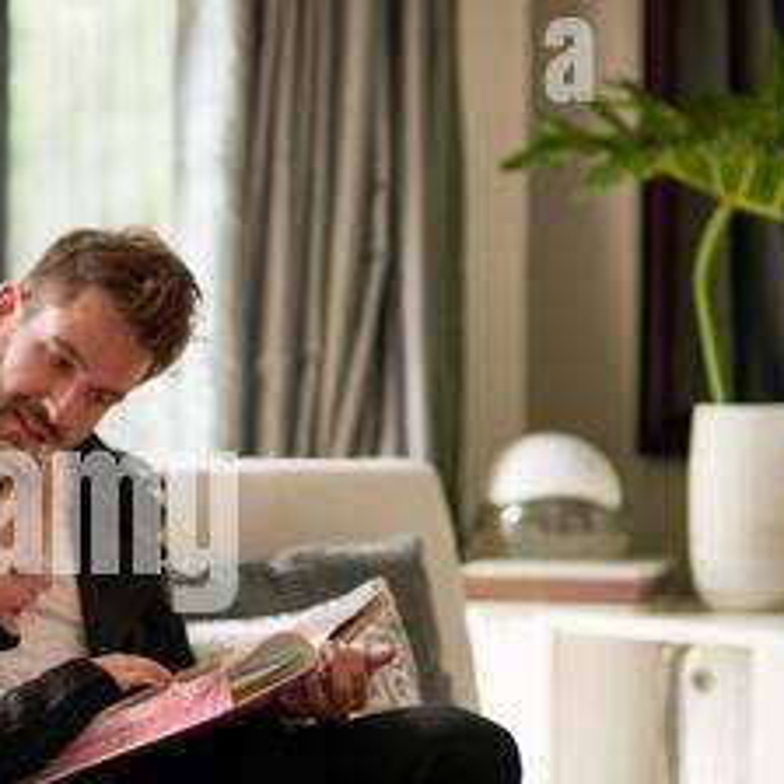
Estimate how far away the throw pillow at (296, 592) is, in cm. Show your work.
Edges: (188, 622), (437, 622)
Actual size ~ 29.8 cm
Size in pixels = 437 - 188 = 249 px
Focal length ~ 2550 px
Distance from the camera = focal length * actual size / size in pixels = 2550 * 29.8 / 249 = 305.2 cm
